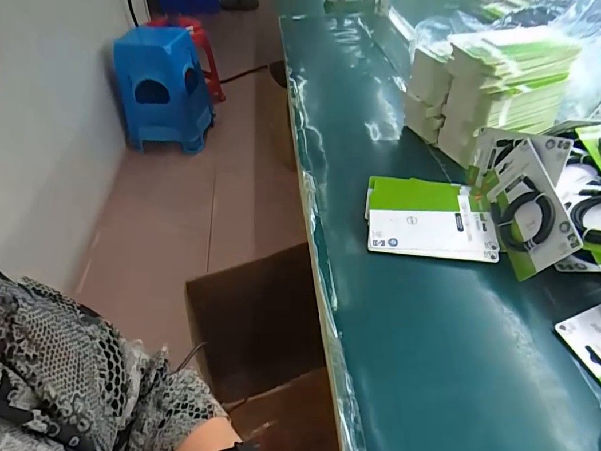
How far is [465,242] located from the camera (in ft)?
1.86

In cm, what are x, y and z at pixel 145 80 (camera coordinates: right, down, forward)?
(-69.2, -64.6, 175.2)

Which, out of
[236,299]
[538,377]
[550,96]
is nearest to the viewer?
[538,377]

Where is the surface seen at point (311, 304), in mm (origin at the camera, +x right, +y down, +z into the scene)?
(27, 187, 936)

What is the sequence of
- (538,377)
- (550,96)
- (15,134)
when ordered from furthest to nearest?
1. (15,134)
2. (550,96)
3. (538,377)

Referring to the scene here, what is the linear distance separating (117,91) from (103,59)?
0.18 metres

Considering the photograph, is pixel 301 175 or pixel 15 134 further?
pixel 15 134

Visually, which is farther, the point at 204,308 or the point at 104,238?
the point at 104,238

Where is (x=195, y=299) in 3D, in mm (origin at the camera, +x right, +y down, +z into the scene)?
(-253, 178, 947)

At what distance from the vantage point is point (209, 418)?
0.30 m

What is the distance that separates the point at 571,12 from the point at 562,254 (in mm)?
566

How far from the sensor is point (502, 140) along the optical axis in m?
0.62

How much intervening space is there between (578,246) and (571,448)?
22.1cm

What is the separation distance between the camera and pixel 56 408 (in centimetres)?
22.8

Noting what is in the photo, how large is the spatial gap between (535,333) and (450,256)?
0.14 metres

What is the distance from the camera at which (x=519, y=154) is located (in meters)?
0.57

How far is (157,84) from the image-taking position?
174.2 cm

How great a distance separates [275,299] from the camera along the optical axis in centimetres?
93.8

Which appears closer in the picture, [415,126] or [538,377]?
[538,377]

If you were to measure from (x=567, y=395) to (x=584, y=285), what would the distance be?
6.71 inches

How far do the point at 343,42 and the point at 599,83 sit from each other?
0.79 metres

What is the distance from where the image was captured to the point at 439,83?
0.75 meters

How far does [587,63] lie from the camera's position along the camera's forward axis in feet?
2.40
